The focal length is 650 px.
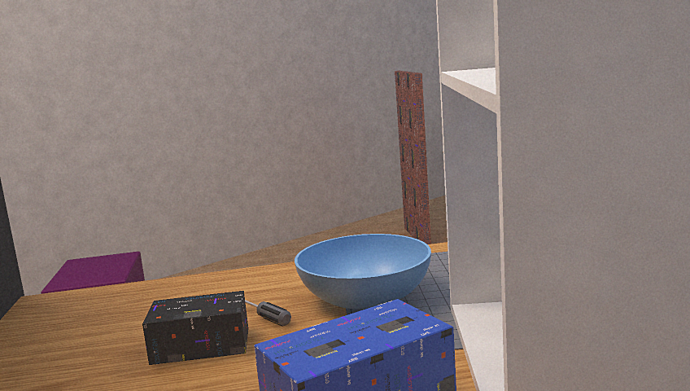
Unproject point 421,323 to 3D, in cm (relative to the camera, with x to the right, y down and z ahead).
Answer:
(5.7, 9.6, 49.1)

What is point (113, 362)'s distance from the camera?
647 mm

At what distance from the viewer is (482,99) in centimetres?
41.1

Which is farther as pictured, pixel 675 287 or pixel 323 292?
pixel 323 292

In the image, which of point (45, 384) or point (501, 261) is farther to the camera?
point (45, 384)

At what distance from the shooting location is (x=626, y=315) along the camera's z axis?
37.7 centimetres

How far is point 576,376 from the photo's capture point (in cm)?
38.7

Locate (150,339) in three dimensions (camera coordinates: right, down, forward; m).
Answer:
(-0.187, 0.139, 0.630)

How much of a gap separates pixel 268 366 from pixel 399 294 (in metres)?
0.26

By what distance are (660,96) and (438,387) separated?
10.13 inches

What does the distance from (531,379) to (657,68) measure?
0.19m

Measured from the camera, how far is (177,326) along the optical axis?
630mm

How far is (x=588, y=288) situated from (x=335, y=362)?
0.563 feet

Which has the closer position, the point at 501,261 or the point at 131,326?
the point at 501,261

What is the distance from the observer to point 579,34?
0.34 metres

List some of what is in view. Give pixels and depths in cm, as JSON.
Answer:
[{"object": "bowl", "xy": [363, 263], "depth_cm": 81.1}, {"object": "screwdriver", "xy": [272, 313], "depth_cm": 70.2}, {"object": "box", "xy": [196, 327], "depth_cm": 63.2}]

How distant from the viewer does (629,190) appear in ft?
1.18

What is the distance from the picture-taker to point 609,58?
1.131 feet
